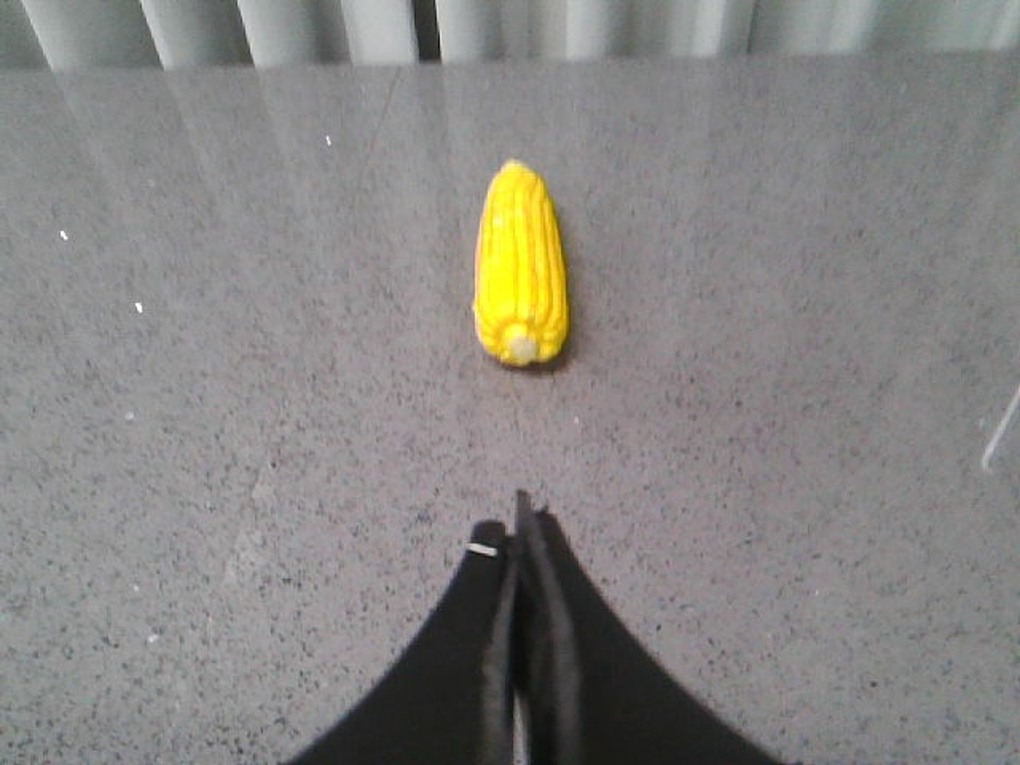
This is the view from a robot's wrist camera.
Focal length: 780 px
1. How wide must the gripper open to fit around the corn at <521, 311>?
4.8 cm
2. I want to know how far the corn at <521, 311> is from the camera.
39.6 cm
